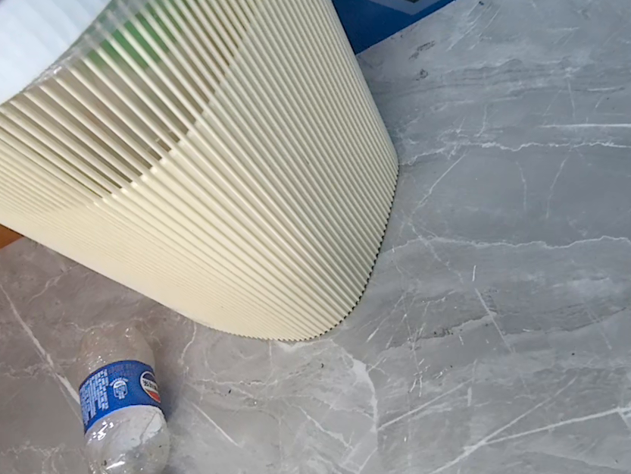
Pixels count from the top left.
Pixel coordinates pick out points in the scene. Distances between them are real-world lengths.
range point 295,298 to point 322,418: 8.4 centimeters
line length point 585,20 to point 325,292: 31.1 centimeters
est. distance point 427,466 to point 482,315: 10.0 centimeters
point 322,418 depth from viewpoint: 36.1 centimeters
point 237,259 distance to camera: 30.6 centimeters
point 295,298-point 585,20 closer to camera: Point 295,298
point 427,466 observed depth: 30.6 centimeters
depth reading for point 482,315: 33.7 centimeters
